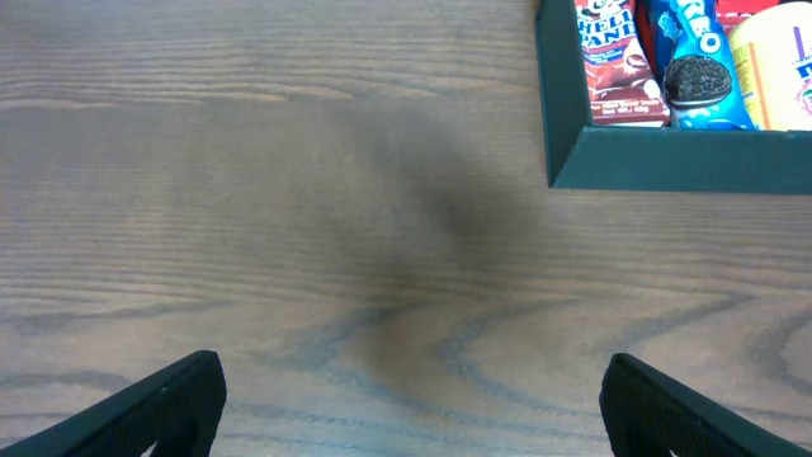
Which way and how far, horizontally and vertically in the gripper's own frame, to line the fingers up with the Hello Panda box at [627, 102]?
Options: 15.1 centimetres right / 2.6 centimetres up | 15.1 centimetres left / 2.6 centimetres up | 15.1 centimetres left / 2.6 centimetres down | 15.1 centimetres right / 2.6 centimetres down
15.1 centimetres right / 2.6 centimetres up

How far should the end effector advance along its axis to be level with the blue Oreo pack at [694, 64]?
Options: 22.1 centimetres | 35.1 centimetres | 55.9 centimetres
22.1 centimetres

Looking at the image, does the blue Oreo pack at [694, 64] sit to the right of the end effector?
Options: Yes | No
Yes

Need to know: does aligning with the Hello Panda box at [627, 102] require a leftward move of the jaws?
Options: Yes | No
No

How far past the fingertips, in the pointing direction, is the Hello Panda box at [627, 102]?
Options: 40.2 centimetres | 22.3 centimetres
22.3 centimetres

